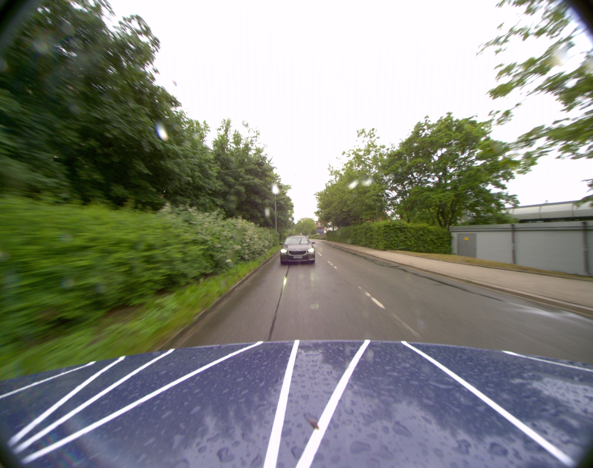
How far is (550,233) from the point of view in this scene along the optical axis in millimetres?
12083

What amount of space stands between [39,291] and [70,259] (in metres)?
0.54

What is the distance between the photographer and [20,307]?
2404mm

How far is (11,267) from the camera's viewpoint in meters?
2.53

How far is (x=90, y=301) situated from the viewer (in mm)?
2994

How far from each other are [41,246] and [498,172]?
83.4 feet

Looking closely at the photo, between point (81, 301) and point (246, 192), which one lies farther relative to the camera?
point (246, 192)

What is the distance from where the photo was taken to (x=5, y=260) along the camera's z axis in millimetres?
2521

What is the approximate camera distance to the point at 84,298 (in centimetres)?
278

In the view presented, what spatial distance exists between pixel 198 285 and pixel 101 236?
2.25m

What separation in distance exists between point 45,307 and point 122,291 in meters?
0.95

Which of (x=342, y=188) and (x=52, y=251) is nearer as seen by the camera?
(x=52, y=251)

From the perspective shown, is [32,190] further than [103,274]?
Yes

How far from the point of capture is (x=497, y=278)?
7159 millimetres

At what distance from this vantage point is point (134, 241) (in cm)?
386

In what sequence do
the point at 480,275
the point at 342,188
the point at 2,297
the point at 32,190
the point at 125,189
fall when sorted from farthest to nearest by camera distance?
the point at 342,188 > the point at 125,189 > the point at 480,275 > the point at 32,190 > the point at 2,297

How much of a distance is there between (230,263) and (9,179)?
5654mm

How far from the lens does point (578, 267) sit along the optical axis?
1108cm

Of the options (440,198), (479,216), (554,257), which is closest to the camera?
(554,257)

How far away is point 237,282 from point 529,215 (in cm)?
3500

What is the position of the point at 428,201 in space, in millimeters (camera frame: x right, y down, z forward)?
(11470, -3074, 18286)

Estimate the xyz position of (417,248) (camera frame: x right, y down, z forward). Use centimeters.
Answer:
(1011, 107, 1760)

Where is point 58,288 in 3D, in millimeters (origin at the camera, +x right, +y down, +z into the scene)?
(-3068, 665, 2675)
